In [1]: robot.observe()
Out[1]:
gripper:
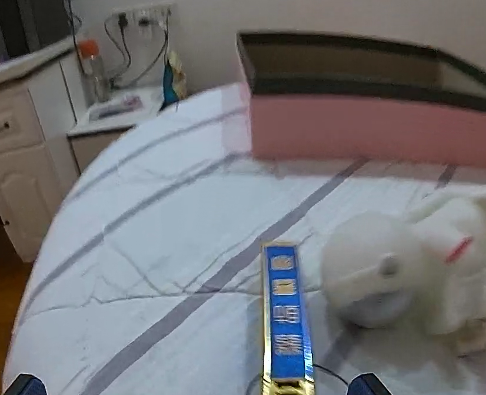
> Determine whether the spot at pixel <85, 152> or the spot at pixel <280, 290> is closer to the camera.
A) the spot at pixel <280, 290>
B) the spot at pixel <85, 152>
A) the spot at pixel <280, 290>
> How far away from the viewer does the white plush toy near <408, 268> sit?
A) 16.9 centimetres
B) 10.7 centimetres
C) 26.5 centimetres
B) 10.7 centimetres
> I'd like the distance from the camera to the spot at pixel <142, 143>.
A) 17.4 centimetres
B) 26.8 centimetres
B) 26.8 centimetres
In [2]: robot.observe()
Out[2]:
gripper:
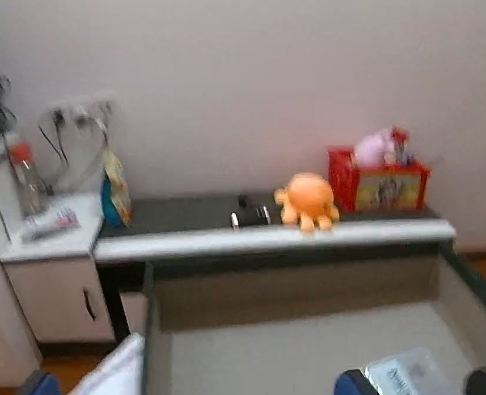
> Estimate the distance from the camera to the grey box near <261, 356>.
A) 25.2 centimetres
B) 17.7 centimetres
A) 25.2 centimetres
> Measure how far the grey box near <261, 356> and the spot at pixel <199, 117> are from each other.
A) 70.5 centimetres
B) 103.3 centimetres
B) 103.3 centimetres
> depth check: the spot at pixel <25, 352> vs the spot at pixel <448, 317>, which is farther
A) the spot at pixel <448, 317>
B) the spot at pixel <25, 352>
B) the spot at pixel <25, 352>
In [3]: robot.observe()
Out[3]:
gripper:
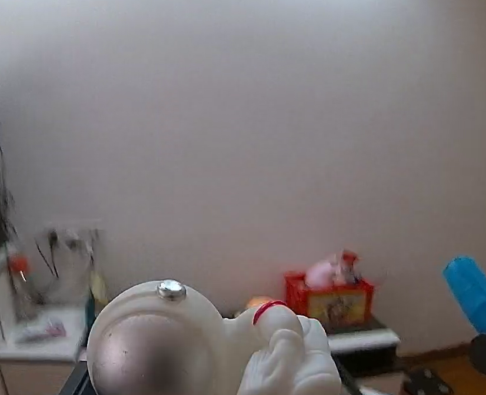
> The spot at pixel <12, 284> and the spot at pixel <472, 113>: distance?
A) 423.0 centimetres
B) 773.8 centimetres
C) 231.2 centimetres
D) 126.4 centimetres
C) 231.2 centimetres
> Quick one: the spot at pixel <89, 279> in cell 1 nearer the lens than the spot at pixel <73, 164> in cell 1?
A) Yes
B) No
A) Yes
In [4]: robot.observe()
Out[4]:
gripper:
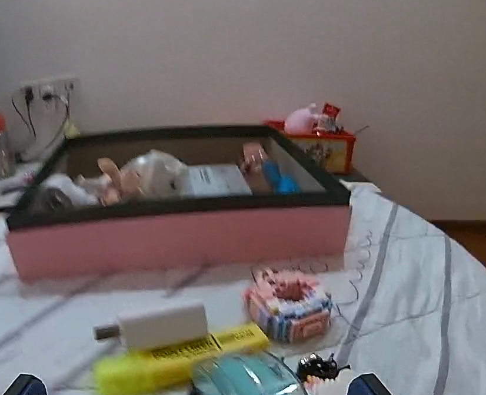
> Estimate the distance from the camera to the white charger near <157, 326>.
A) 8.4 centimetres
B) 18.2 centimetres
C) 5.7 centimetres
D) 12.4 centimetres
B) 18.2 centimetres
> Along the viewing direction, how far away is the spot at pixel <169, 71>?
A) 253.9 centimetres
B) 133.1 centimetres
B) 133.1 centimetres
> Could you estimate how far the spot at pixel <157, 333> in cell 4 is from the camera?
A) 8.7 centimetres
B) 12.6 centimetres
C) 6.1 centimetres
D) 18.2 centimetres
D) 18.2 centimetres
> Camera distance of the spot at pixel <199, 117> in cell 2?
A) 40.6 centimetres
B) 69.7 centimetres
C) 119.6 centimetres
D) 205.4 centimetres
C) 119.6 centimetres
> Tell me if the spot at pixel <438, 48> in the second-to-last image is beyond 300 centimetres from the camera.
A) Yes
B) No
B) No
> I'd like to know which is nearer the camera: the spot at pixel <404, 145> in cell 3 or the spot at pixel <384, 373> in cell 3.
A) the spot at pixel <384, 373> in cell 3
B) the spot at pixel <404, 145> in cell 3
A) the spot at pixel <384, 373> in cell 3
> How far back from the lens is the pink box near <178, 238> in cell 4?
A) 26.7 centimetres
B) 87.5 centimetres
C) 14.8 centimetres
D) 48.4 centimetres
A) 26.7 centimetres
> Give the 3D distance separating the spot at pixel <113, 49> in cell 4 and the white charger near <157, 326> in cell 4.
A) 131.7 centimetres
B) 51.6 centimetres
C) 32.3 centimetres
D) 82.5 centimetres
A) 131.7 centimetres
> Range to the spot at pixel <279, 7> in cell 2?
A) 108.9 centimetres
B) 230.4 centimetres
A) 108.9 centimetres
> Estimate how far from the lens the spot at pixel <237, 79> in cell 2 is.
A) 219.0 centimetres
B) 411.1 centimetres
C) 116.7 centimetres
C) 116.7 centimetres
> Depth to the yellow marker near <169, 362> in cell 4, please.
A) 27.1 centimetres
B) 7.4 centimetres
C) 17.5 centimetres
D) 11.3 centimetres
C) 17.5 centimetres
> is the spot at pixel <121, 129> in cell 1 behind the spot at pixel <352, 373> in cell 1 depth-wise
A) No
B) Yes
B) Yes
